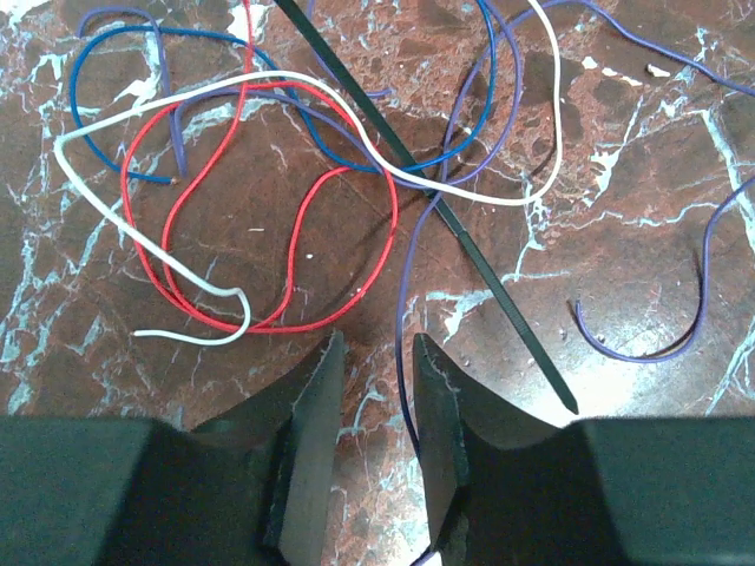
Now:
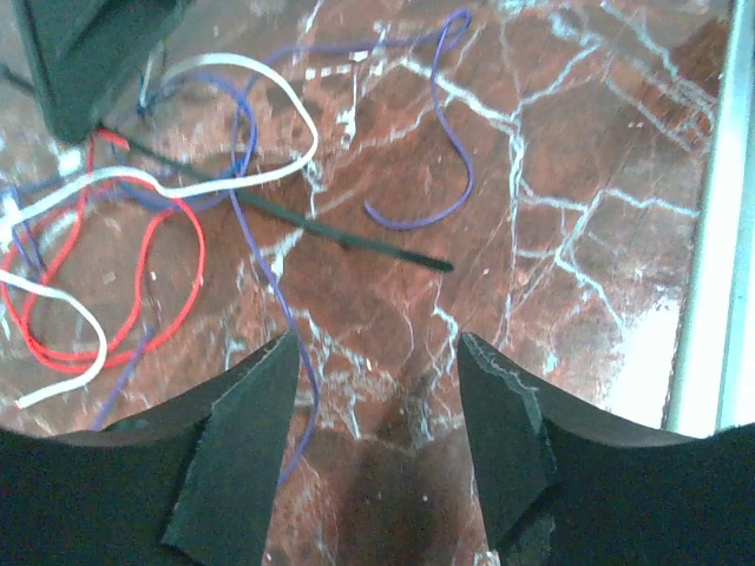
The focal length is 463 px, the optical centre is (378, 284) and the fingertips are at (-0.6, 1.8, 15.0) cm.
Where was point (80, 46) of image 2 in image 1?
out of view
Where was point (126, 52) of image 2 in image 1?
out of view
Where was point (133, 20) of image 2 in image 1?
out of view
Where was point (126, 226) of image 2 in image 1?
[294, 165]
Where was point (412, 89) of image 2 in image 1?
[695, 163]
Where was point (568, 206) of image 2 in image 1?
out of view
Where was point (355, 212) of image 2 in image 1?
[562, 299]
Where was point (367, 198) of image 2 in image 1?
[581, 289]
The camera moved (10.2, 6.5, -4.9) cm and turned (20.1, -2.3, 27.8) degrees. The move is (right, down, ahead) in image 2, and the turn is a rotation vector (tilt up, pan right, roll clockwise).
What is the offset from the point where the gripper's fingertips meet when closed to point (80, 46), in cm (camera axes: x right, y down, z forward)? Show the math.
Same point in image 1: out of view, so can't triangulate
Depth ~ 18.5 cm
Right of the camera ~ -12.1 cm
Down from the camera ~ -9.6 cm
Offset = (right, down, depth) - fingertips = (-12.1, -9.6, 18.5) - (-0.6, 1.8, 15.0) = (-11.5, -11.4, 3.5) cm
Between the fingers? no
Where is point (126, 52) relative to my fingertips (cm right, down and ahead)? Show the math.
Same point in image 1: out of view, so can't triangulate
Depth ~ 19.6 cm
Right of the camera ~ -10.8 cm
Down from the camera ~ -10.0 cm
Offset = (right, down, depth) - fingertips = (-10.8, -10.0, 19.6) - (-0.6, 1.8, 15.0) = (-10.2, -11.8, 4.6) cm
Between the fingers? no
